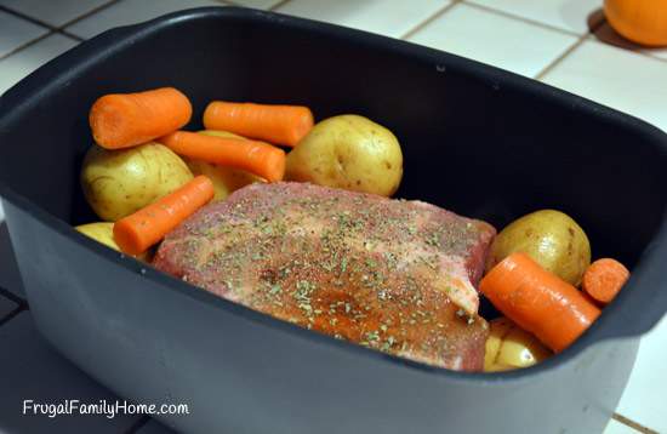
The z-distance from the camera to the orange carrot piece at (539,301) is 79 cm.
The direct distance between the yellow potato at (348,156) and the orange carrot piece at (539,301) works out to 18 cm.
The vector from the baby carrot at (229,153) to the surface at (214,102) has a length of 6 cm.
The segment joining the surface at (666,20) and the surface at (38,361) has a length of 55 cm.
